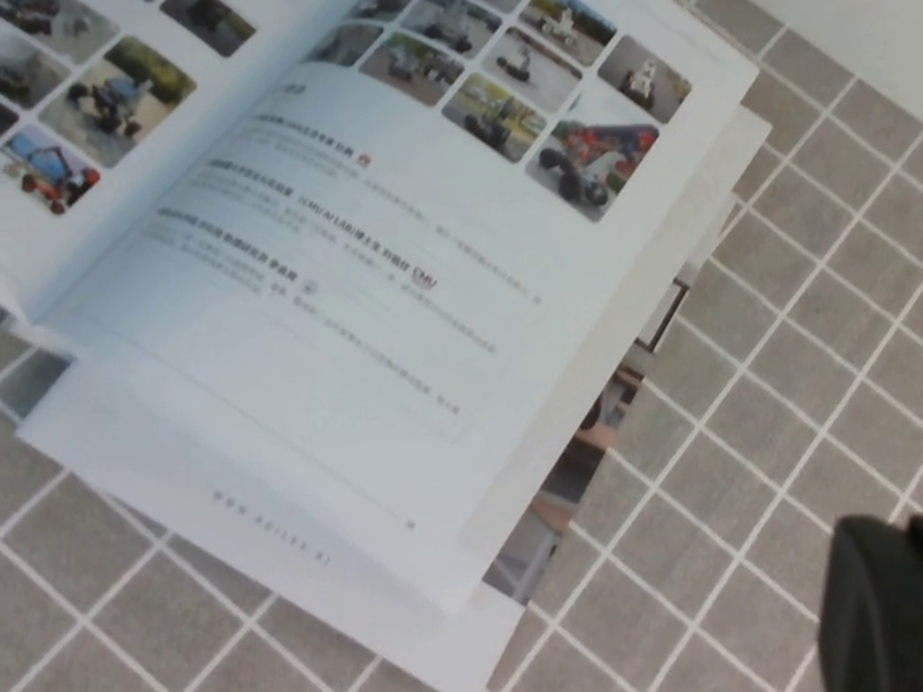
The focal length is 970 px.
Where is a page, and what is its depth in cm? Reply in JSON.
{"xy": [359, 298], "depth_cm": 38.6}
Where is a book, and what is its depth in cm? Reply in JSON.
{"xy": [362, 189], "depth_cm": 40.4}
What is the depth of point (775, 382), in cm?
49.1
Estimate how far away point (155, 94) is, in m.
0.447
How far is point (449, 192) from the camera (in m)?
0.409
